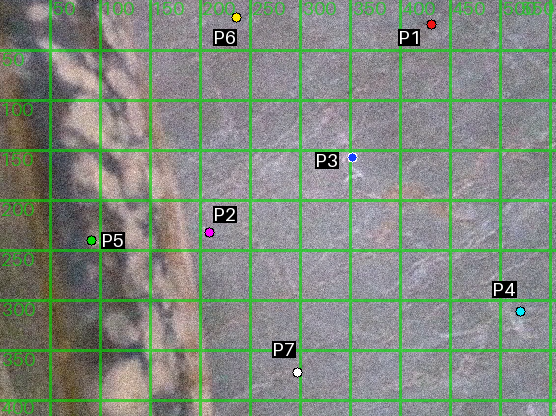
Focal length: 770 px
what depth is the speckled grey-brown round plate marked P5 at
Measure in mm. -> 42 millimetres
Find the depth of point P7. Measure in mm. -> 349 millimetres
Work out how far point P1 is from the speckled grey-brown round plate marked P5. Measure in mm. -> 353 millimetres
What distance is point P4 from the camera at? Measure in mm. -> 363 millimetres
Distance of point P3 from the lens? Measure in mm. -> 362 millimetres
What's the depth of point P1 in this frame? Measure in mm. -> 373 millimetres
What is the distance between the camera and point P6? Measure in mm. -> 363 millimetres
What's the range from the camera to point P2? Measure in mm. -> 351 millimetres
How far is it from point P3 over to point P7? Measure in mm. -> 101 millimetres
